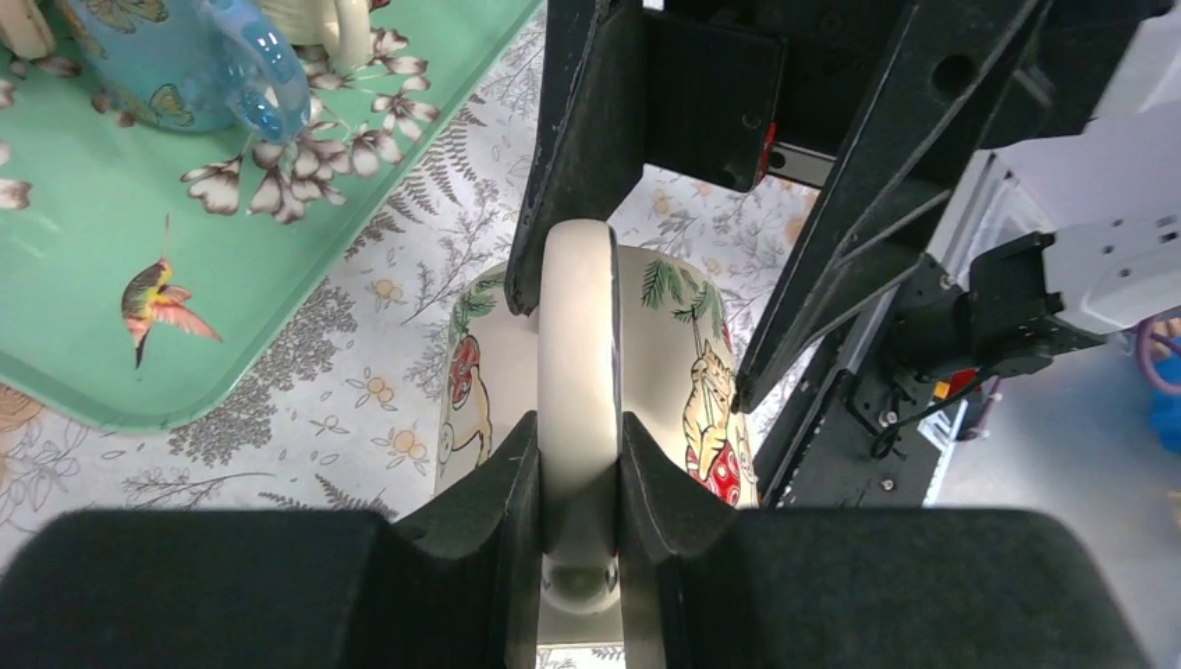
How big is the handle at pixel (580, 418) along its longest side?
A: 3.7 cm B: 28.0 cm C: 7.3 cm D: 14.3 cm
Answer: C: 7.3 cm
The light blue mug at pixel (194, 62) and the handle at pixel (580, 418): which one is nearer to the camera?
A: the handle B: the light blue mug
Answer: A: the handle
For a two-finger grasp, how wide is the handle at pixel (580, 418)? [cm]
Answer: 1.6 cm
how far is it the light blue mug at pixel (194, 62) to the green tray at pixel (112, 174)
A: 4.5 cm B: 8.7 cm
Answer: B: 8.7 cm
